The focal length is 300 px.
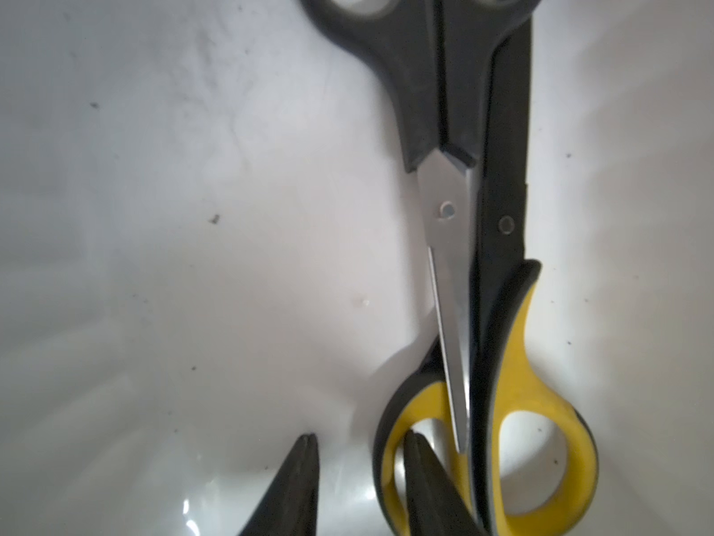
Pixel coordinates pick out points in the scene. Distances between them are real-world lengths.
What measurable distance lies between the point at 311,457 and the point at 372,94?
0.307 feet

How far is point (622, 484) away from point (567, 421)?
0.042 m

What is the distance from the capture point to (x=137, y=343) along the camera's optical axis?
0.279ft

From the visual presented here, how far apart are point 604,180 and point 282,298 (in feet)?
0.326

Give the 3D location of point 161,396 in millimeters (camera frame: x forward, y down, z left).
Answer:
(87, 35, 57)

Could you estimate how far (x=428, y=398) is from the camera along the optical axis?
0.282 ft

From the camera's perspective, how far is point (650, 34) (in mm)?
83

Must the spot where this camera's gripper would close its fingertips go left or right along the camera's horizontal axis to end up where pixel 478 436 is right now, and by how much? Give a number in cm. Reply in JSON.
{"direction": "right", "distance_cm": 3.3}

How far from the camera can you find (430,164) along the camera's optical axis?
7.8cm

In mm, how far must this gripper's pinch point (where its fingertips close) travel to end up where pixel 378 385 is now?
20

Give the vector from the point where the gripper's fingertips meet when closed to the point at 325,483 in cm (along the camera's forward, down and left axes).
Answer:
(0.0, 1.2, 1.2)

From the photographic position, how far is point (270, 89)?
78 millimetres

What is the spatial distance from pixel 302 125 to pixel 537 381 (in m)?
0.095

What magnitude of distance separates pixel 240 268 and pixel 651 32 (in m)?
0.129

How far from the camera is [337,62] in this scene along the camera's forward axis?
7.9cm

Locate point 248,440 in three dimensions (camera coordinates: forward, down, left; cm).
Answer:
(9.0, 4.9, 3.3)

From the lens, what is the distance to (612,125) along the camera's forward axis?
0.086 m

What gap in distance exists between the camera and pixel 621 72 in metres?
0.084

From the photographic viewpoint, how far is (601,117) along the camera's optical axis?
0.280 ft

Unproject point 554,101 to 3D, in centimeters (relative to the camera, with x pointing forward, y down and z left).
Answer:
(8.4, -4.4, -5.5)

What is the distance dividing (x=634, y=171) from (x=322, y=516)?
0.138m
